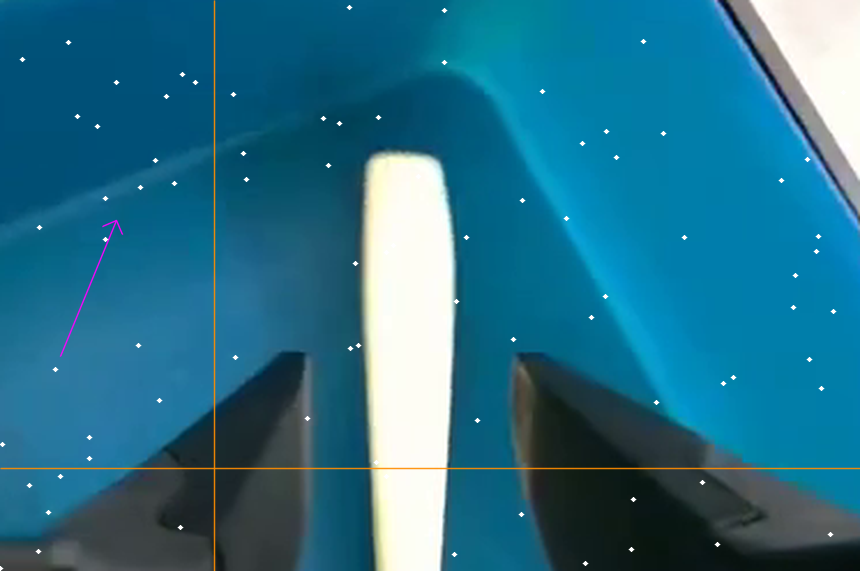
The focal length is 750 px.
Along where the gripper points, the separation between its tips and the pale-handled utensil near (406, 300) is 0.037 m.
